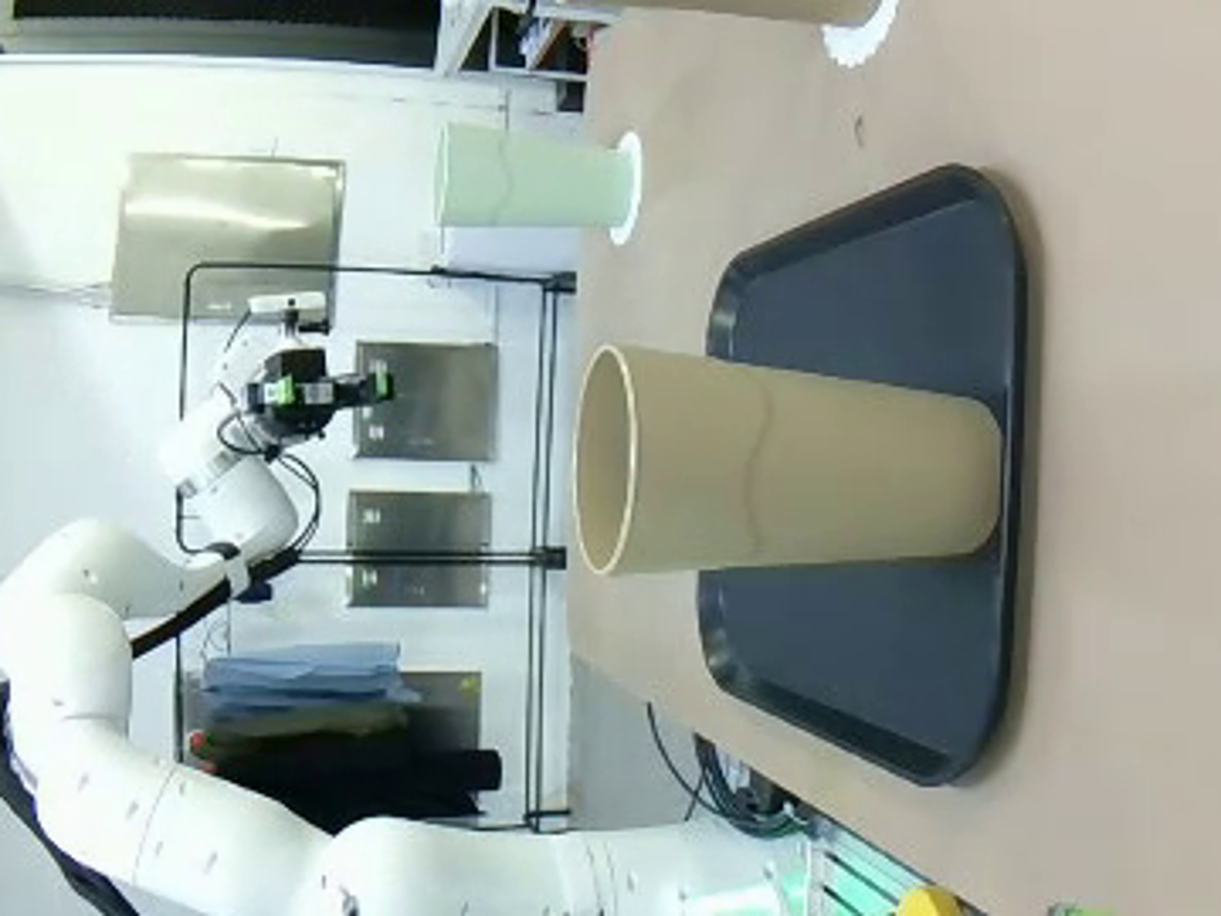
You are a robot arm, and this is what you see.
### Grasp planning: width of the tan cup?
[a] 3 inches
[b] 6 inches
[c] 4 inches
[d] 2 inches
a

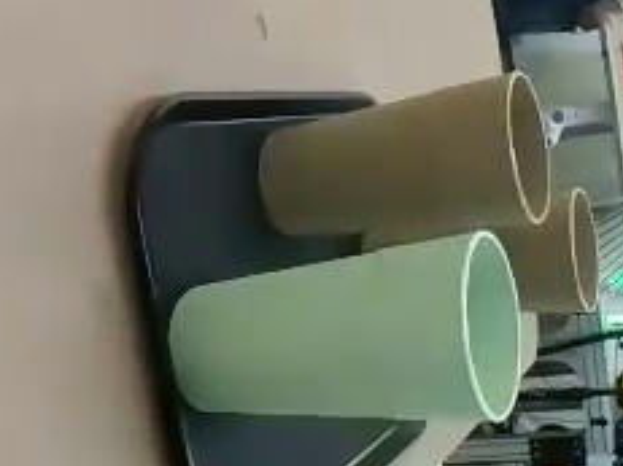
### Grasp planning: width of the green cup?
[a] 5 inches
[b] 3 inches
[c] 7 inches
b

